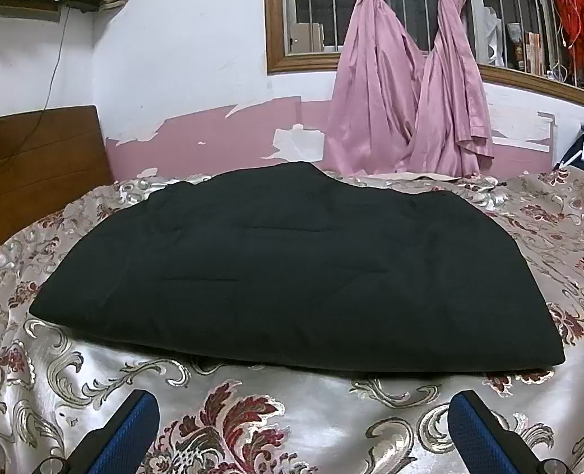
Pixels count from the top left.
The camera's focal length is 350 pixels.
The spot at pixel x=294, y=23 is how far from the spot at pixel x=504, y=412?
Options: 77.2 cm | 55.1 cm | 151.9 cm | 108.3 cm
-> 151.9 cm
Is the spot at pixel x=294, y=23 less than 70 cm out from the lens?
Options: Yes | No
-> No
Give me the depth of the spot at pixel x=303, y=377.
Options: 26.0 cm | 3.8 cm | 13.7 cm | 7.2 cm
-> 26.0 cm
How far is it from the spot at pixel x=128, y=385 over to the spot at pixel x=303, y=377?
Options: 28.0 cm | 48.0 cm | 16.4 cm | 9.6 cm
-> 16.4 cm
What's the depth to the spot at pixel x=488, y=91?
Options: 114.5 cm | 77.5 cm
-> 114.5 cm
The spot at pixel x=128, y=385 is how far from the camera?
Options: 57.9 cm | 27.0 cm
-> 27.0 cm
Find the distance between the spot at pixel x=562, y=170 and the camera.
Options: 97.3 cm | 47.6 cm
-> 97.3 cm
